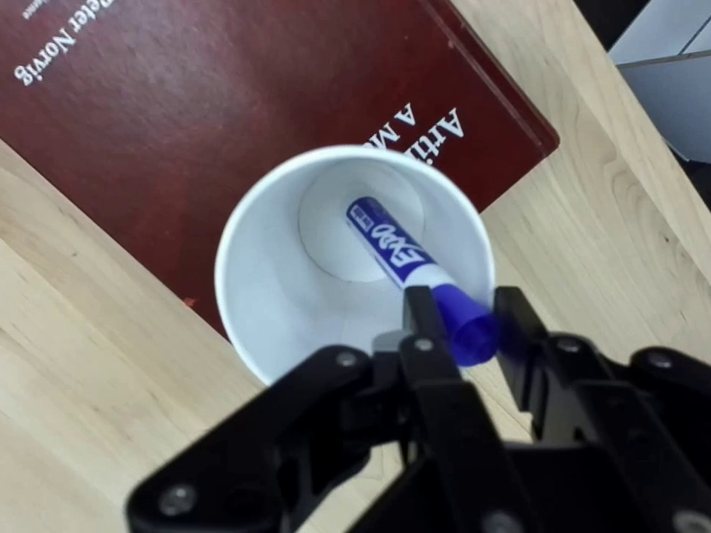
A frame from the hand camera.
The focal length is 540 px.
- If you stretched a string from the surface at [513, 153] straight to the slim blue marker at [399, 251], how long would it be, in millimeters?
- 100 millimeters
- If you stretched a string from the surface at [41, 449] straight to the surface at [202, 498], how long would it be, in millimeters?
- 326 millimeters
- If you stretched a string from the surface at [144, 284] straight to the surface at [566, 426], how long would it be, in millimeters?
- 267 millimeters
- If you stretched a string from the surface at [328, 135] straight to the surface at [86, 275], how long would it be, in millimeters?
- 166 millimeters
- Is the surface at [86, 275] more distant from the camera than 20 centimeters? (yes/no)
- Yes
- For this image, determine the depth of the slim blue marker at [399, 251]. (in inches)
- 8 inches
